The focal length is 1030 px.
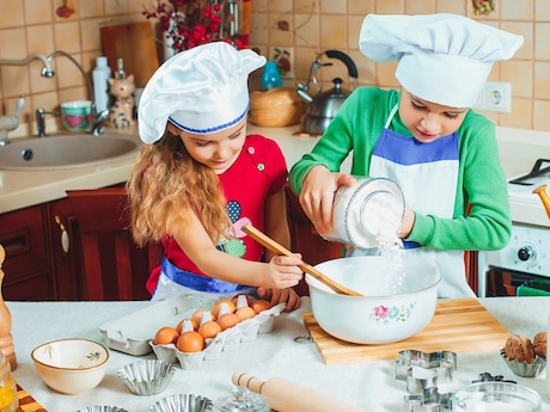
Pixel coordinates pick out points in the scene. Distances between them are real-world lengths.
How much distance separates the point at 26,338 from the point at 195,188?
40 centimetres

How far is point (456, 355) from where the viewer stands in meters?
1.51

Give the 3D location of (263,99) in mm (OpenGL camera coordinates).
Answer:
(-36, 339, -3280)

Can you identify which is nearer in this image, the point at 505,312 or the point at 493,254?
the point at 505,312

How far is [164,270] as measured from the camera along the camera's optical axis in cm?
205

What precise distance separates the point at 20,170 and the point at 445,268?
4.45ft

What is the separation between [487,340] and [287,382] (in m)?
0.36

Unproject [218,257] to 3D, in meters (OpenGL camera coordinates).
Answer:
(-0.10, -0.09, -1.80)

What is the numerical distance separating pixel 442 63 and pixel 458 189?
281mm

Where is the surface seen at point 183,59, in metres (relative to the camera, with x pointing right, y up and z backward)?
(-0.15, 0.24, -1.71)

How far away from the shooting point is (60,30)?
3.32 m

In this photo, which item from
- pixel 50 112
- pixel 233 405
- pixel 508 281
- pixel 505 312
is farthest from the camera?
pixel 50 112

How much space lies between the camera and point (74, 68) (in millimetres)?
3384

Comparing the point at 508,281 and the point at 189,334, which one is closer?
the point at 189,334

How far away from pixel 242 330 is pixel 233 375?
0.14 metres

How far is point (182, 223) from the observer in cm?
181

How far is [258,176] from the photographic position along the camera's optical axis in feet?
6.67

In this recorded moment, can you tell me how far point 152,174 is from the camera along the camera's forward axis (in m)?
1.87

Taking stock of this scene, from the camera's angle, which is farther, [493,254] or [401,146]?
[493,254]

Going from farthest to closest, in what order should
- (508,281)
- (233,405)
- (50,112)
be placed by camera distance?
(50,112) > (508,281) > (233,405)

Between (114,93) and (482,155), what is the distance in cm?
170

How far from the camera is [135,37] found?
137 inches

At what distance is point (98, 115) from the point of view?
326cm
